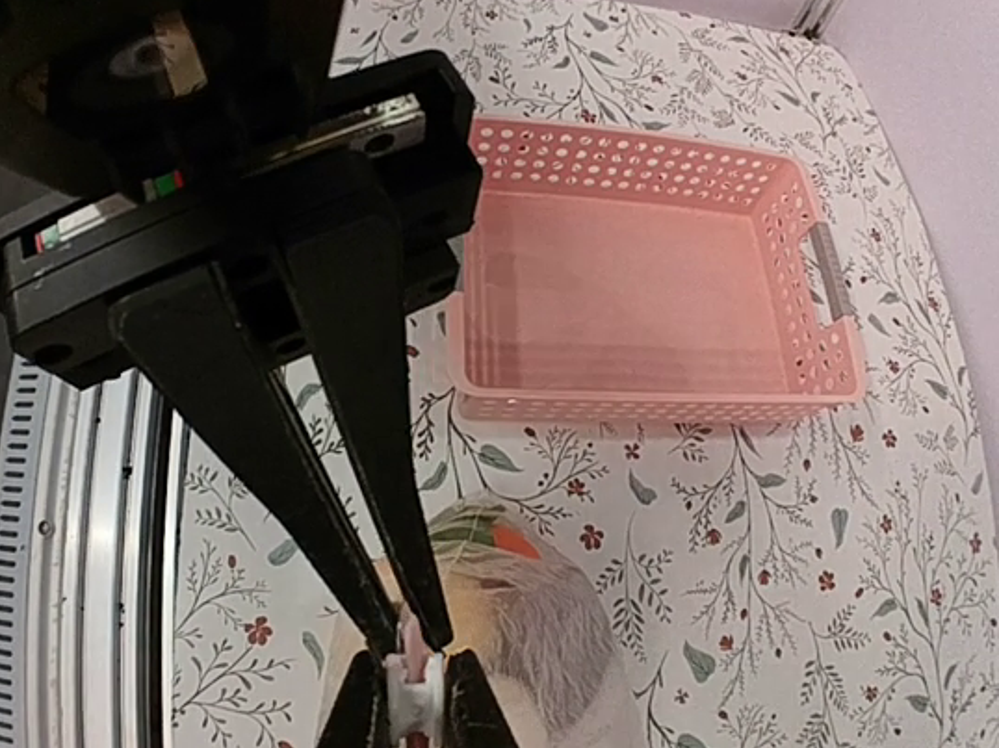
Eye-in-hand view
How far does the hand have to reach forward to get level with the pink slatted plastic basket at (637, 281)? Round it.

0.39 metres.

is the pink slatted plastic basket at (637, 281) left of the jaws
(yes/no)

No.

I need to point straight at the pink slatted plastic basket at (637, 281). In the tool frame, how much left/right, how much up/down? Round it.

0.18 metres right; 0.06 metres down.

